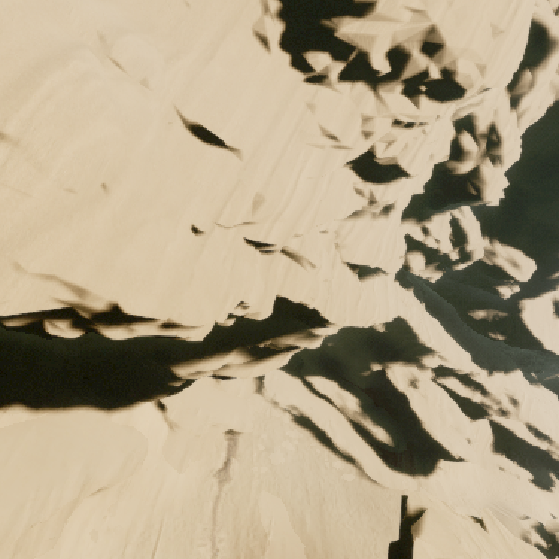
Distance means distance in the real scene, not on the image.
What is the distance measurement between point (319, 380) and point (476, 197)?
66.9 ft

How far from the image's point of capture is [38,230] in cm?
799

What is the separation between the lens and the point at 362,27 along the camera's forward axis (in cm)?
1431

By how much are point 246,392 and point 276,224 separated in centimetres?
2330

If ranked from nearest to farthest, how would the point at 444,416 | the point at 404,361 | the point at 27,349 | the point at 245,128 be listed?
the point at 245,128
the point at 27,349
the point at 444,416
the point at 404,361

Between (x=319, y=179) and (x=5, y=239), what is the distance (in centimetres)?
1025

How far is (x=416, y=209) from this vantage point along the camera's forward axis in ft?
96.9

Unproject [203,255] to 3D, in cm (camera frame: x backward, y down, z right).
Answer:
(-1159, -57, -169)

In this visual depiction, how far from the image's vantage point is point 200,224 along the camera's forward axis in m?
11.8

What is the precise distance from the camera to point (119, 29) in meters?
9.57

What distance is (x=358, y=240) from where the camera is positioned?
22.1 m

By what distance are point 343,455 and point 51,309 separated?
1183 inches

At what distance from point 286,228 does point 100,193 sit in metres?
7.05

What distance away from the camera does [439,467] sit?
38142 millimetres

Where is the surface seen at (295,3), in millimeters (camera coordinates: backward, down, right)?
(-14488, -8410, 577)

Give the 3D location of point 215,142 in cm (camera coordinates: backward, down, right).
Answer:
(-1322, -370, -163)

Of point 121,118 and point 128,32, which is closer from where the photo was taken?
point 121,118

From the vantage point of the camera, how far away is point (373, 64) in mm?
15193

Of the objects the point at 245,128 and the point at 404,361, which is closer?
the point at 245,128

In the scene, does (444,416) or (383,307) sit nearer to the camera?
(383,307)

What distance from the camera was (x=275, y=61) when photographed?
1440 centimetres

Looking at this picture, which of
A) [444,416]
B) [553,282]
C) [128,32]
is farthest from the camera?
[553,282]

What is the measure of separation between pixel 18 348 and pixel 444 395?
1255 inches
